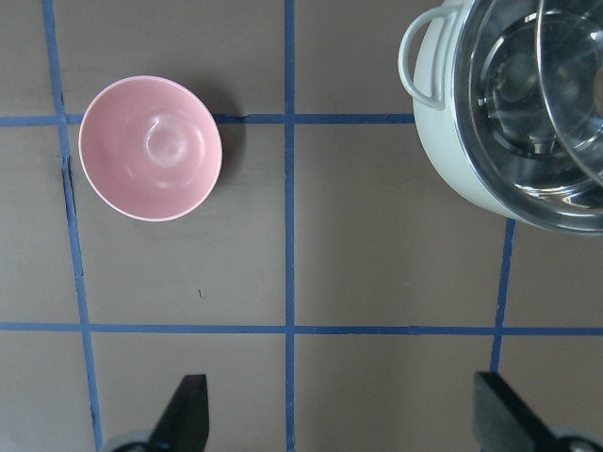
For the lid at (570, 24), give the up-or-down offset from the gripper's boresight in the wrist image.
Up 21.3 cm.
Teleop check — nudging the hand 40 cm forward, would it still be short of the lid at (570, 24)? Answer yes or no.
No.
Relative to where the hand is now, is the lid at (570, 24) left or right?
Right.
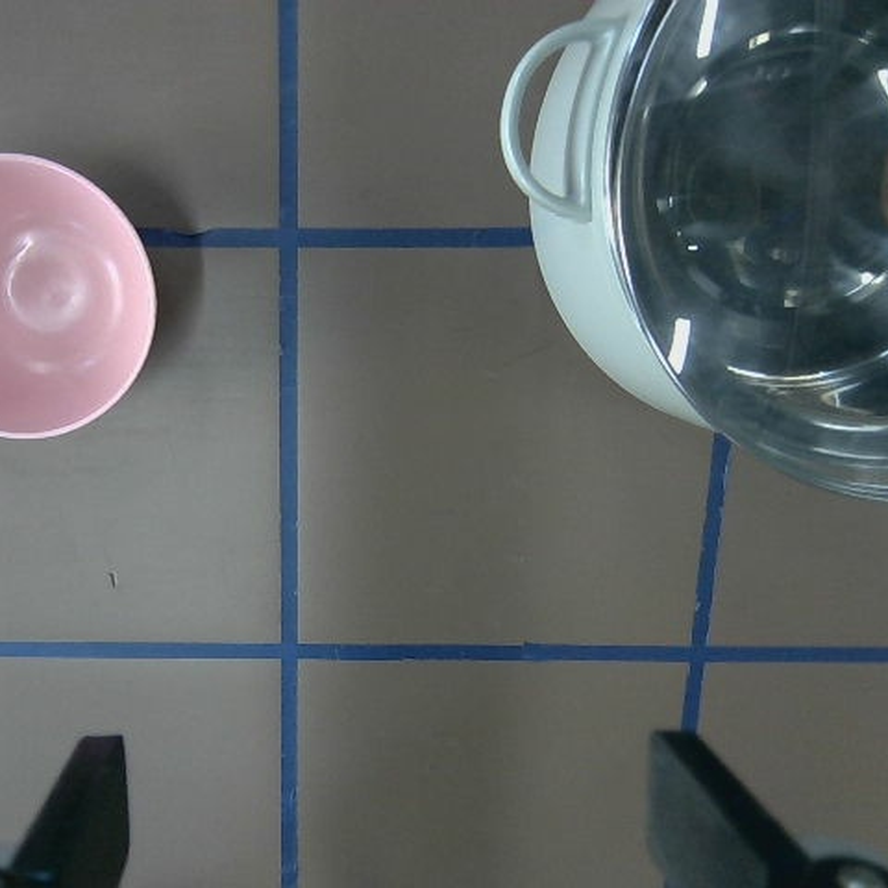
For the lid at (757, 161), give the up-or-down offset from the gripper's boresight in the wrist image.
Up 16.5 cm.
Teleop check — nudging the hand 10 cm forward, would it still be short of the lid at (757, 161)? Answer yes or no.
Yes.
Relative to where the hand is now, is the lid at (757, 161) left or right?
Right.
